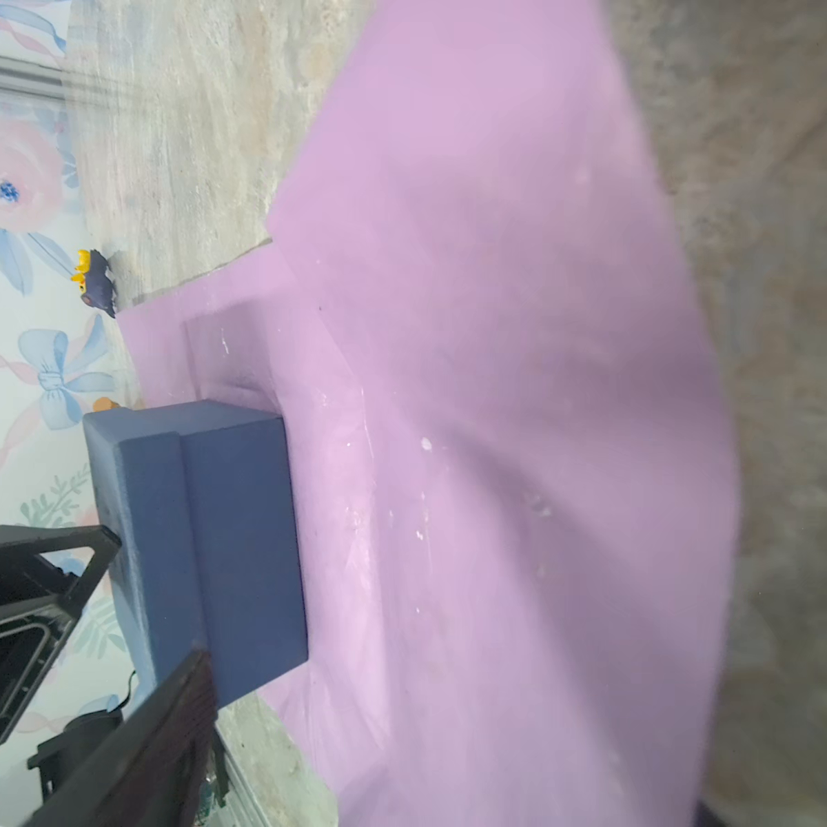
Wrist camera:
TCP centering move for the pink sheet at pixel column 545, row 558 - Right: 4 centimeters / up: 0 centimeters.
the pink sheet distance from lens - 12 centimeters.
